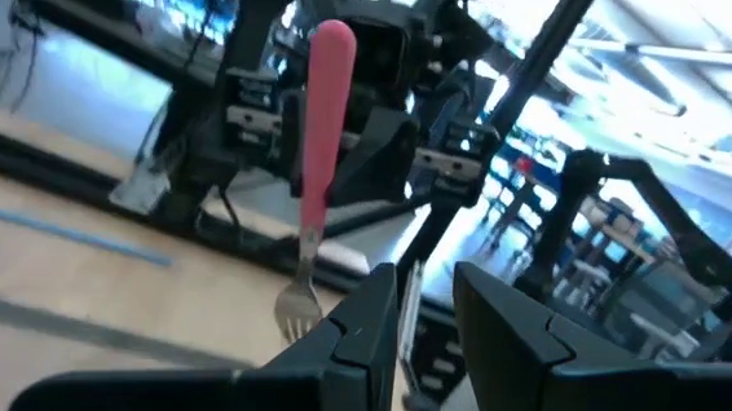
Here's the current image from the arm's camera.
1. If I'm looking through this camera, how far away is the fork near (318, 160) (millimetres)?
195 millimetres or so.
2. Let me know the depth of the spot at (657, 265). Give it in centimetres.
Estimated at 260.6 centimetres.
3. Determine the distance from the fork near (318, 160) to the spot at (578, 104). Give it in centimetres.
Straight line: 485.4 centimetres.
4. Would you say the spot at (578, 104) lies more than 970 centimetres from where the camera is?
No
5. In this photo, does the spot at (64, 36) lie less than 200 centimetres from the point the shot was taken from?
Yes
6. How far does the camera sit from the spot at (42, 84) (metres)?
Roughly 2.697 metres.
